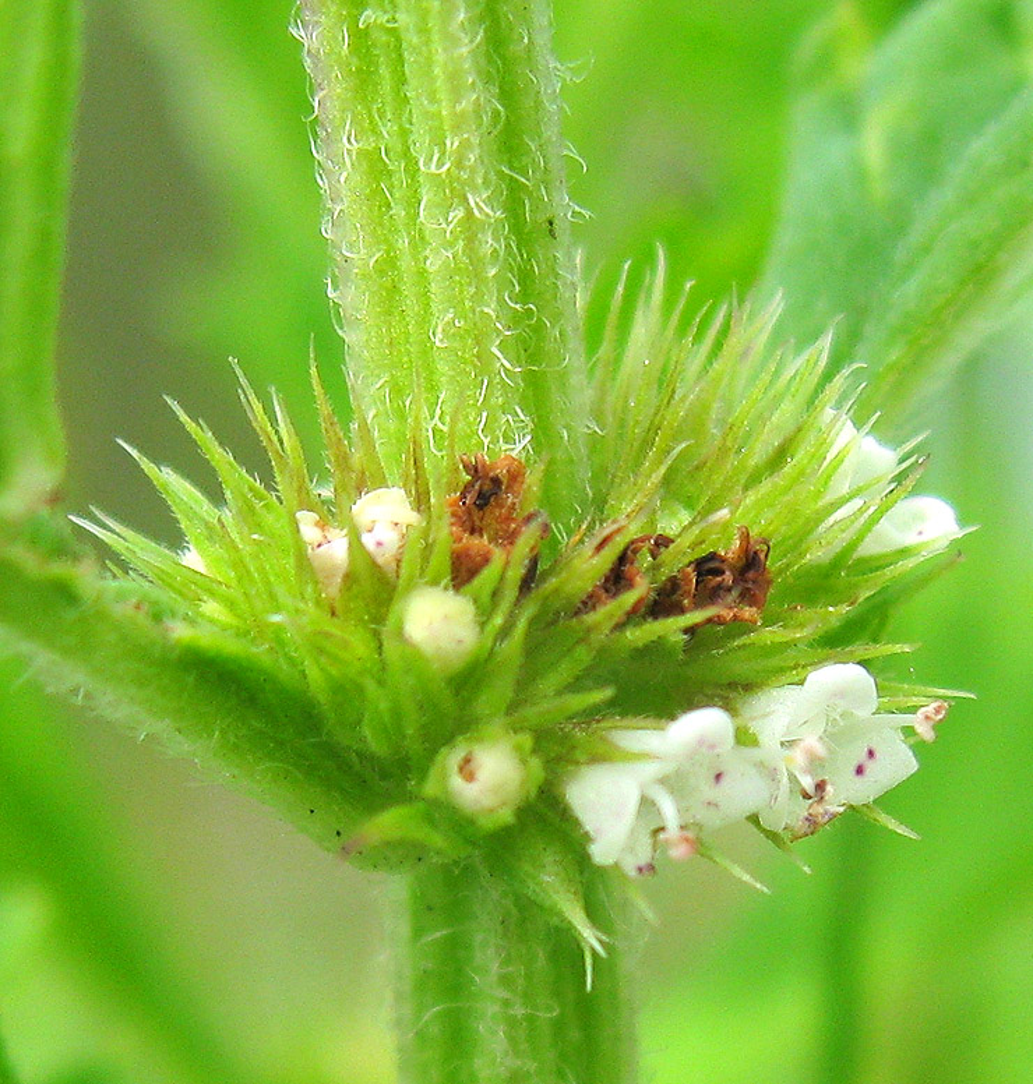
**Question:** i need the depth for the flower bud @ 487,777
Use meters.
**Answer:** About 0.041 m.

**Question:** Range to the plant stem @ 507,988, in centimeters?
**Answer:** About 4.5 cm.

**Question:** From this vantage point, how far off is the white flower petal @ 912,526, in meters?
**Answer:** About 0.048 m.

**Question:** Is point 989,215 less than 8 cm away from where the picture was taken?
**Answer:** Yes.

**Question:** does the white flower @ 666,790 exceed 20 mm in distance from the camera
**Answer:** Yes.

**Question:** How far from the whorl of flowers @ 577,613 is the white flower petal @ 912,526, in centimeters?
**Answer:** About 0.9 cm.

